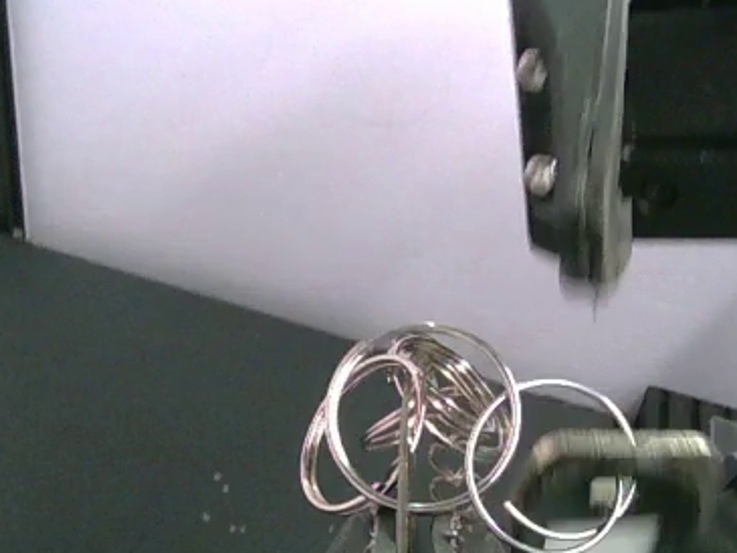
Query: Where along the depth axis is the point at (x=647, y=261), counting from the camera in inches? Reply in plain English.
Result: Roughly 27.8 inches from the viewpoint.
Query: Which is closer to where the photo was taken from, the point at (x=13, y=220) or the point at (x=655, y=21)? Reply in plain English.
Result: That would be the point at (x=655, y=21).
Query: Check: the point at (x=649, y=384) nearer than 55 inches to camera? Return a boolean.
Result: True
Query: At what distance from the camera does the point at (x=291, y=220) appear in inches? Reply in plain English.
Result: Approximately 31.8 inches.
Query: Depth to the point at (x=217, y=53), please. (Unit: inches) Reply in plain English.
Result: 29.9 inches from the camera.
